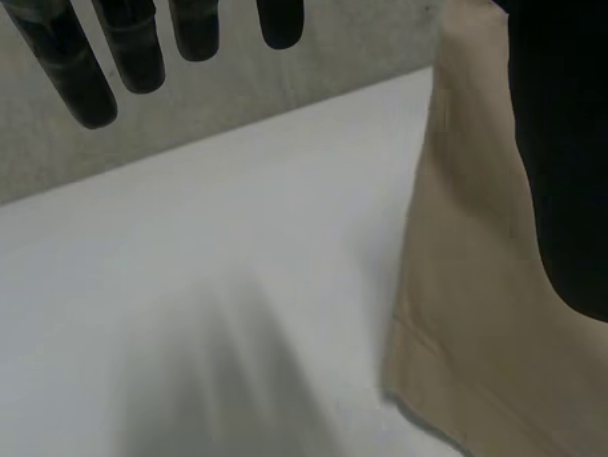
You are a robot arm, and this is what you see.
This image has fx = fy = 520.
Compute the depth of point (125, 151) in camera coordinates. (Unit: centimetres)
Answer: 66.6 cm
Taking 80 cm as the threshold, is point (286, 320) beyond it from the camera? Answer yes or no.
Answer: no
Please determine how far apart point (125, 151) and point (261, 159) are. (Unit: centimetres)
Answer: 19.1 cm
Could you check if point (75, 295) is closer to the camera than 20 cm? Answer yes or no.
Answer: no
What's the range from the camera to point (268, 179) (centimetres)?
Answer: 55.6 cm
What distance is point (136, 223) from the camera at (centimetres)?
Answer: 52.7 cm
